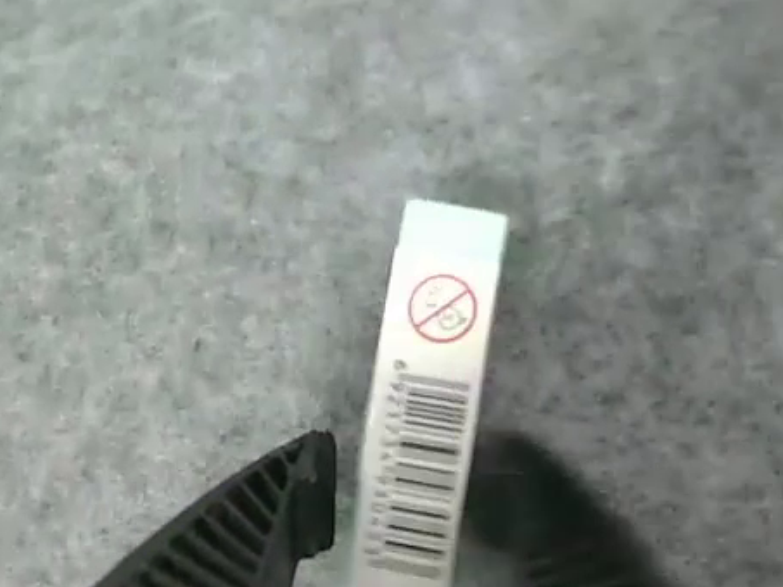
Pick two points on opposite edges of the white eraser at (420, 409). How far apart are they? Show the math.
Actual span ≈ 1.6 cm
Edges: (369, 401), (478, 418)
Apparent span = √((478 − 369)² + (418 − 401)²) = 110 px
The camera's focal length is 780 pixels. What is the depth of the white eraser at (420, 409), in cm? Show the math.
Depth = focal length × actual span / apparent span = 780 × 1.6 / 110 = 11.3 cm
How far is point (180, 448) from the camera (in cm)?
13.0
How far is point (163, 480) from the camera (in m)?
0.130
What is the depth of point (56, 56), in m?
0.140
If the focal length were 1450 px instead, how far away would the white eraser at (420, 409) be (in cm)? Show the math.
Depth = focal length × actual span / apparent span = 1450 × 1.6 / 110 = 21.1 cm
